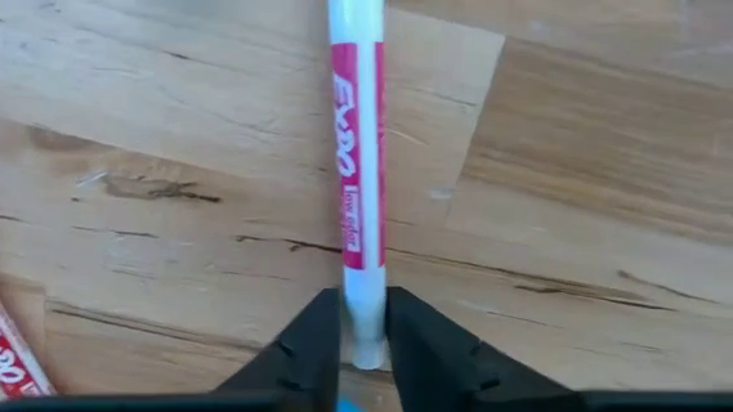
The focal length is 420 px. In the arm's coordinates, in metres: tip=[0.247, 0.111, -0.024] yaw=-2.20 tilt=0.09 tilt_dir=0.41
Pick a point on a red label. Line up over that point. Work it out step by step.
Red label: at (352, 168)
Spot straight below the gripper: (369, 303)
Error right in the image ~ -0.004 m
Error up in the image ~ 0.038 m
Image right, in the arm's axes = (cos(yaw), sin(yaw)) = (cos(-2.20), sin(-2.20)) = (-0.589, -0.808)
Image up, in the arm's axes = (-sin(yaw), cos(yaw)) = (0.808, -0.589)
Move = error right * image right + error up * image up = -0.004 * (-0.589, -0.808) + 0.038 * (0.808, -0.589) = (0.033, -0.019) m
Target = tip + move = (0.247, 0.111) + (0.033, -0.019) = (0.280, 0.092) m
Length of the move = sqrt(0.033**2 + (-0.019)**2) = 0.038 m
Lined up already (within 0.02 m)? 0.038 >= 0.02, so no
